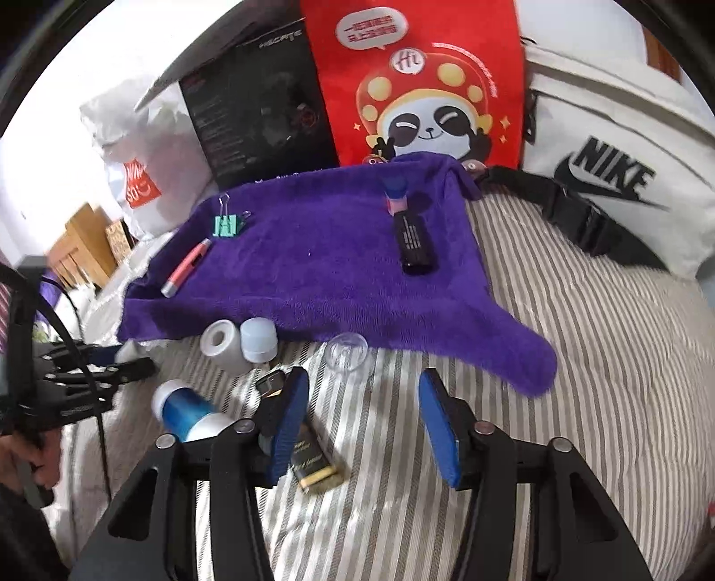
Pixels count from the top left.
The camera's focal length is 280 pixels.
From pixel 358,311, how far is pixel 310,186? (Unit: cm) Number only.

21.9

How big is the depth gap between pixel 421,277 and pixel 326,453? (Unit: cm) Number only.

6.6

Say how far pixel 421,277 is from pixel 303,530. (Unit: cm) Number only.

18.2

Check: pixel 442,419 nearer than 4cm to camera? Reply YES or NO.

NO

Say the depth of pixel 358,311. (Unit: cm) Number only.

14.9

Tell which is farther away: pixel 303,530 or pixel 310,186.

pixel 310,186

